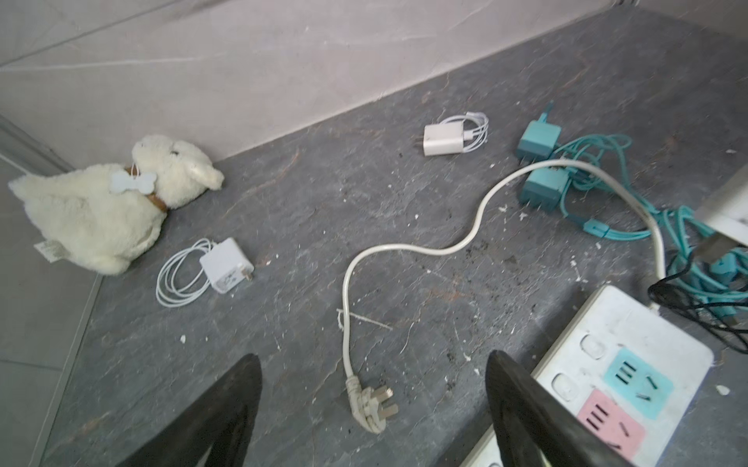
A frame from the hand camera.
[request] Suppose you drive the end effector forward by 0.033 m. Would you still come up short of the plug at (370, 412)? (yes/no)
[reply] yes
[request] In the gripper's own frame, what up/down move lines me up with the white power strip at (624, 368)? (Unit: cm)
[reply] Down: 10.4 cm.
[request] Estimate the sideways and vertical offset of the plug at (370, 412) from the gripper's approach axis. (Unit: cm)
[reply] Left: 0.2 cm / down: 15.0 cm.
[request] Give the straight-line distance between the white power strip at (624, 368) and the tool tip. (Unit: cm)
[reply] 23.7 cm.
